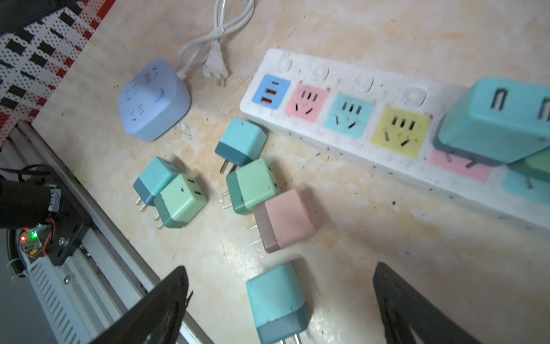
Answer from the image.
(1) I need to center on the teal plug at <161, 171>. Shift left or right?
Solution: left
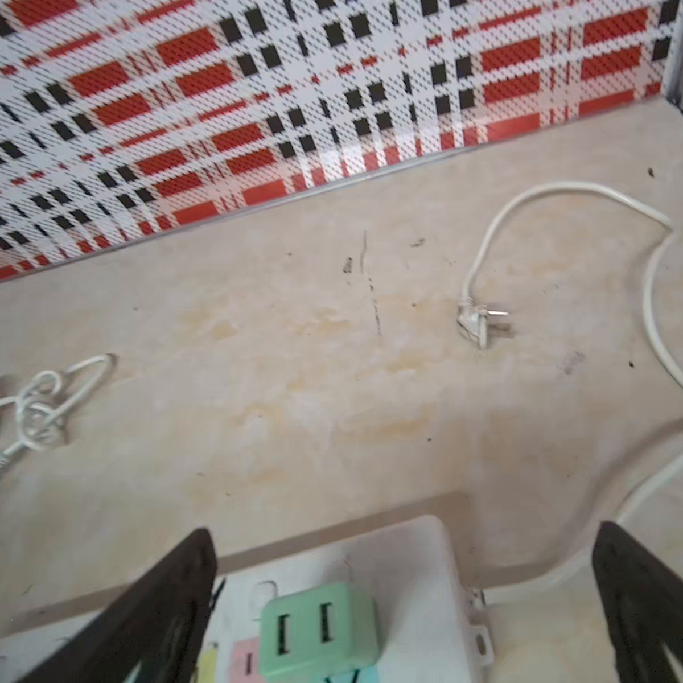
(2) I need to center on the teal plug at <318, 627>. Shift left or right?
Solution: left
